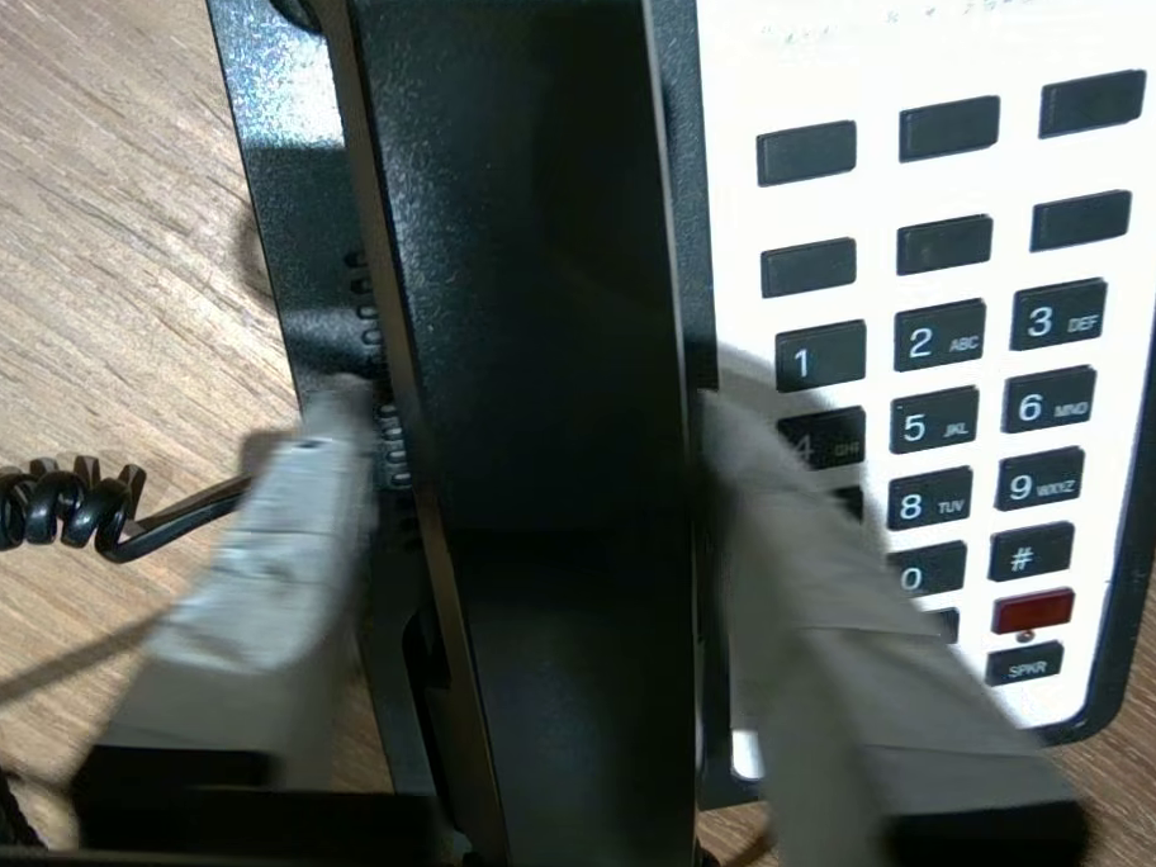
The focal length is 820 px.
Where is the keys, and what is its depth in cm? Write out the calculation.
Position in the image: (936, 421)
Edge pixels: (892, 427), (977, 412)
Apparent size = sqrt((977 - 892)^2 + (427 - 412)^2) = 86 px
Physical size ≈ 1.6 cm
Depth = focal length * physical size / apparent size = 820 * 1.6 / 86 = 15.3 cm
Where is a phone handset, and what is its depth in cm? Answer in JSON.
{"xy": [530, 366], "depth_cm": 11.1}
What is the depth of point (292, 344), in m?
0.147
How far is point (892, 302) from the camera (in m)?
0.139
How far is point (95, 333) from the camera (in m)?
0.173
